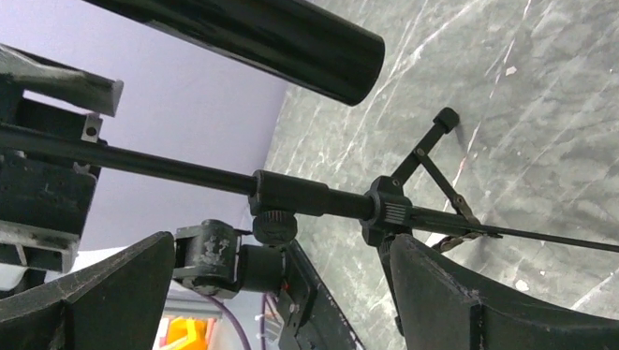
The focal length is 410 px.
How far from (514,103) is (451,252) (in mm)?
110

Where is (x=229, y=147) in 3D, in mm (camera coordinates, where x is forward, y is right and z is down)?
(775, -152, -52)

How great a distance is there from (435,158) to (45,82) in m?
0.268

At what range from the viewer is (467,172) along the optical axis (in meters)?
0.295

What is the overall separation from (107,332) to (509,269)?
9.00 inches

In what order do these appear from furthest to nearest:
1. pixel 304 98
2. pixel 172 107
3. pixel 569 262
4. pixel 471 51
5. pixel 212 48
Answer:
pixel 172 107, pixel 304 98, pixel 471 51, pixel 569 262, pixel 212 48

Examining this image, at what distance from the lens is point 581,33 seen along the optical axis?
238mm

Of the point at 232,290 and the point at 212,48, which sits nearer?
the point at 212,48

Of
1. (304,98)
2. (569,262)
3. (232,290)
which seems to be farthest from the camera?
(304,98)

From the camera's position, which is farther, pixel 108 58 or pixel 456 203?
pixel 108 58

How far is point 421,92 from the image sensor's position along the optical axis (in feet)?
1.208

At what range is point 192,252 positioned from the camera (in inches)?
19.07

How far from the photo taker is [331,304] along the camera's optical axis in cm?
43.4

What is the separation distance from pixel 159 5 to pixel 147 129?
0.601 metres

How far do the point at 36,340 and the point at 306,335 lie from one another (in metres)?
0.428

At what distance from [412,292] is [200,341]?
921mm

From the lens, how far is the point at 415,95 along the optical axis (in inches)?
14.76

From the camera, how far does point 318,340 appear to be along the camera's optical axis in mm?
439

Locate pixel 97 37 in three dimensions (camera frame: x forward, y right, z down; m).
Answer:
(0.654, -0.344, -0.222)

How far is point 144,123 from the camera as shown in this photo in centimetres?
71.3

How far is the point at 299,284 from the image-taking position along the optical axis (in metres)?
0.497

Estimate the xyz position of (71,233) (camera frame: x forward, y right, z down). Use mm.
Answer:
(196, -118, 29)

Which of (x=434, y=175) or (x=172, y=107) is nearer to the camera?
(x=434, y=175)
